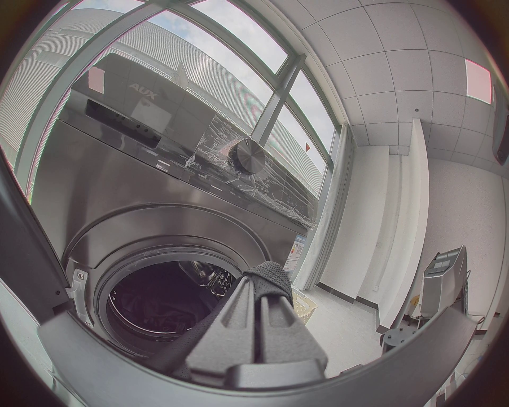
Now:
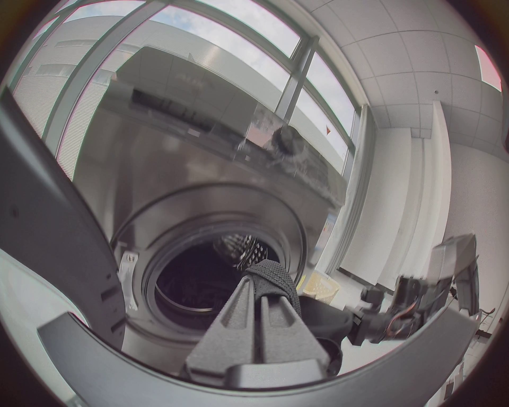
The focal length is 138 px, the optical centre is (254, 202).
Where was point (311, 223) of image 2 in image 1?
[275, 246]
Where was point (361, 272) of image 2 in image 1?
[341, 286]
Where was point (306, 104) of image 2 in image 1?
[288, 121]
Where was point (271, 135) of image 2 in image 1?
[227, 151]
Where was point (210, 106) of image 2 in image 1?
[158, 121]
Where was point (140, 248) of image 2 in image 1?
[90, 266]
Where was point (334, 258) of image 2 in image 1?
[313, 274]
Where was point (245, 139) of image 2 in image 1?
[194, 155]
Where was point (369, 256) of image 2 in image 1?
[348, 270]
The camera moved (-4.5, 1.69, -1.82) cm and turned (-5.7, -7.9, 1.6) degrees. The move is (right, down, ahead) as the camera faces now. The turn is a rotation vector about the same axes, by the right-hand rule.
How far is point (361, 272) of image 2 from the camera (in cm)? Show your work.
Match in image 1: (341, 286)
Lens distortion: too large to triangulate
Depth by eye ≈ 171.0 cm
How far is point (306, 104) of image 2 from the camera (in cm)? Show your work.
Match in image 1: (288, 121)
Lens distortion: too large to triangulate
Depth by eye ≈ 117.7 cm
